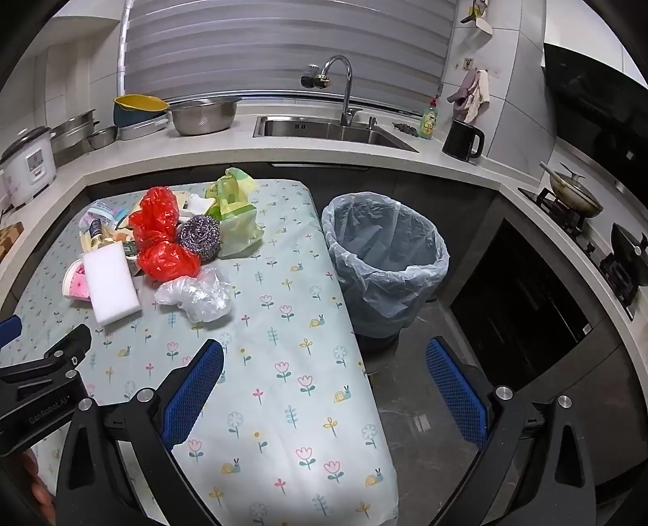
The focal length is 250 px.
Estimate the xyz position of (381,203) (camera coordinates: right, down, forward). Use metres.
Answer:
(0.127, -0.156, 0.544)

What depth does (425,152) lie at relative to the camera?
0.816 m

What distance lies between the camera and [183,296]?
0.254 metres

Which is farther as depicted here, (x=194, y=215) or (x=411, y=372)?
(x=411, y=372)

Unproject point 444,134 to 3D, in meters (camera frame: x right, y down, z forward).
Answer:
(0.638, -0.736, 1.090)

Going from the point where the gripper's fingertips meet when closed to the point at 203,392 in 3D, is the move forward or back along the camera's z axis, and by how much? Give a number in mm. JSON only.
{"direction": "back", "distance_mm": 42}

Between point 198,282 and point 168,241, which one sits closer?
point 198,282

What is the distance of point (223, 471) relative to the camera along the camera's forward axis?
163mm

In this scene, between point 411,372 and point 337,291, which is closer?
point 337,291

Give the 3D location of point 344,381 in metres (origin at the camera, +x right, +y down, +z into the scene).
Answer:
(0.021, 0.118, 0.252)

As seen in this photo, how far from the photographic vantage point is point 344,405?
23.2cm

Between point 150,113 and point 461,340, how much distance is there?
5.823 feet

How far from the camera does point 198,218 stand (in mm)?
349

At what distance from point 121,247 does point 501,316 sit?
123.6 centimetres

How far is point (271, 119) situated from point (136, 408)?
3.726 ft

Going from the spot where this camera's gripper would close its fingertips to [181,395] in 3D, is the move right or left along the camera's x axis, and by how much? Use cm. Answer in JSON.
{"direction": "left", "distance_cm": 5.1}

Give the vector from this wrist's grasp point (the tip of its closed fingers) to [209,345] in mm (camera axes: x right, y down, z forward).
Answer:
(-53, -4, -29)

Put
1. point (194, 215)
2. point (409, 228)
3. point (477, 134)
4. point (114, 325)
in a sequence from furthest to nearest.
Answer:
1. point (477, 134)
2. point (409, 228)
3. point (194, 215)
4. point (114, 325)

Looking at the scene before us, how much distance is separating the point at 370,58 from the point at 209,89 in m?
0.786

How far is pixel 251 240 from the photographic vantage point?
35.9cm

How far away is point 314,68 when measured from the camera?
686mm

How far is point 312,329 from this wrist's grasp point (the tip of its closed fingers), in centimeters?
17.1

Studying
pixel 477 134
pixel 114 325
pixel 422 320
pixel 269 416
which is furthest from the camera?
pixel 422 320

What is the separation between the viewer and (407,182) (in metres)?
0.755

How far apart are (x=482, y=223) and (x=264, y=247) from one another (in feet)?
3.279

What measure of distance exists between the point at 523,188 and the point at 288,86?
121.5 cm

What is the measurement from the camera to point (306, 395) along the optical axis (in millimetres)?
235
